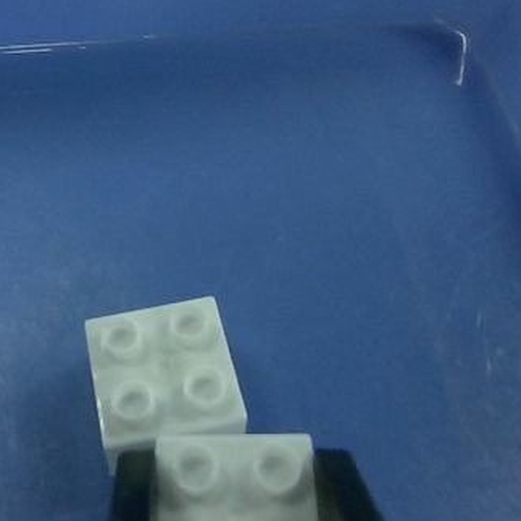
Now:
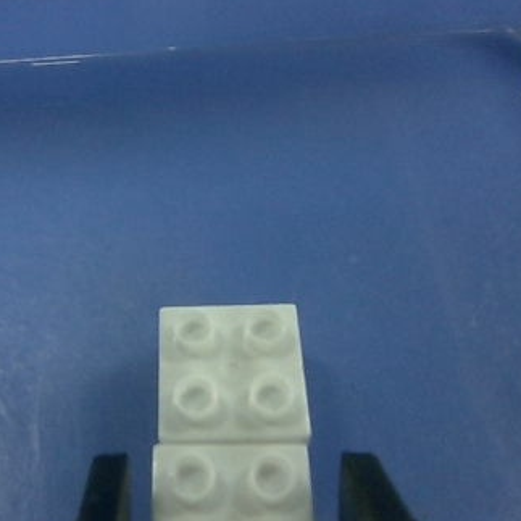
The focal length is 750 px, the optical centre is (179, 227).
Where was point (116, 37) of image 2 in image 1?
[62, 28]
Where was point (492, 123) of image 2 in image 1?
[421, 111]
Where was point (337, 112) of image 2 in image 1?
[274, 100]
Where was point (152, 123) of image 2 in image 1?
[95, 111]
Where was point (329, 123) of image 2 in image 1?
[266, 111]
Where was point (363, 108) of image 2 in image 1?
[299, 97]
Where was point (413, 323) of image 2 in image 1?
[336, 300]
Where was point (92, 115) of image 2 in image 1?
[38, 103]
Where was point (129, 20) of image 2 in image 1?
[74, 11]
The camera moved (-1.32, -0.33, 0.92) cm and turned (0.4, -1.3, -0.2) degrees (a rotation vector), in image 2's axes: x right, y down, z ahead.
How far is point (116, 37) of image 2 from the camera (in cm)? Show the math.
In image 1: (62, 28)
Lens distortion: small
Corrected for the turn = (62, 28) rotated by (-0.4, 1.3, 0.2) degrees = (80, 34)
Disparity in x = 80 - 116 = -36 px
Pixels from centre = 80 - 179 = -99 px
Depth = (focal length · move right - pixels from centre · move ahead) / disparity = (750 · (-1.32) - (-99) · 0.92) / (-36) = (-990 - (-91.08)) / (-36) = -898.92 / (-36) = 25.0 cm
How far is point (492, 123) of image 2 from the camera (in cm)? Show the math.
In image 1: (421, 111)
Lens distortion: small
Corrected for the turn = (421, 111) rotated by (-0.4, 1.3, 0.2) degrees = (440, 116)
Disparity in x = 440 - 492 = -52 px
Pixels from centre = 440 - 179 = 261 px
Depth = (focal length · move right - pixels from centre · move ahead) / disparity = (750 · (-1.32) - 261 · 0.92) / (-52) = (-990 - 240.12) / (-52) = -1230.12 / (-52) = 23.7 cm
